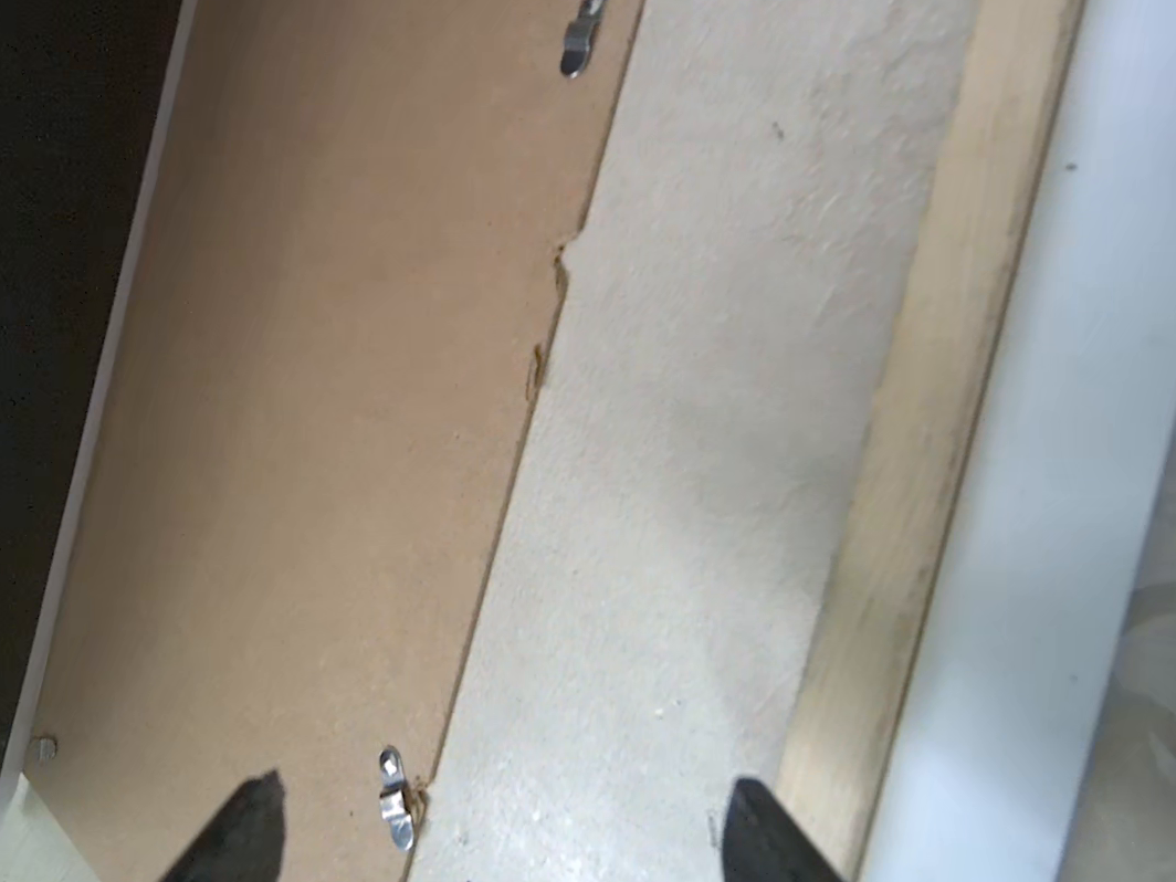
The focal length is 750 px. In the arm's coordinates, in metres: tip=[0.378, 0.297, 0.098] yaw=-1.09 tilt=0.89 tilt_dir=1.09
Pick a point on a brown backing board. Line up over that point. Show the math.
Brown backing board: pixel (382, 145)
Spot straight below the gripper: (708, 734)
Offset right in the picture ≈ -0.092 m
Offset up in the picture ≈ 0.156 m
Picture right, in the arm's axes = (cos(yaw), sin(yaw)) = (cos(-1.09), sin(-1.09)) = (0.462, -0.887)
Picture up, in the arm's axes = (-sin(yaw), cos(yaw)) = (0.887, 0.462)
Move = offset right × picture right + offset up × picture up = -0.092 × (0.462, -0.887) + 0.156 × (0.887, 0.462) = (0.096, 0.154) m
New position = tip + move = (0.378, 0.297) + (0.096, 0.154) = (0.474, 0.451) m
Distance to move = √(0.096² + 0.154²) = 0.181 m
Lined up to begin with (within 0.02 m)? 0.181 ≥ 0.02, so no
